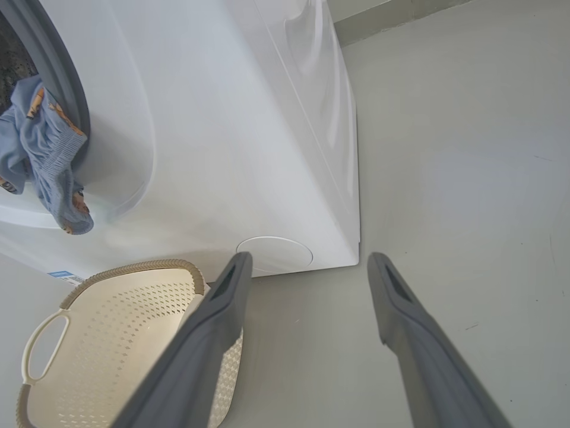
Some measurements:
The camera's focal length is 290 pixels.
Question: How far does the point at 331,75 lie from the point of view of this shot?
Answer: That's 41.7 centimetres.

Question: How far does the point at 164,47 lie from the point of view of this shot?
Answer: That's 19.0 centimetres.

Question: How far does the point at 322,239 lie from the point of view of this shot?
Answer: That's 37.3 centimetres.

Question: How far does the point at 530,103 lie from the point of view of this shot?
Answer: That's 44.9 centimetres.

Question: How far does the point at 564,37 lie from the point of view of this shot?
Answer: That's 48.8 centimetres.

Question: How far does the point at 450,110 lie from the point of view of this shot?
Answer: That's 51.9 centimetres.

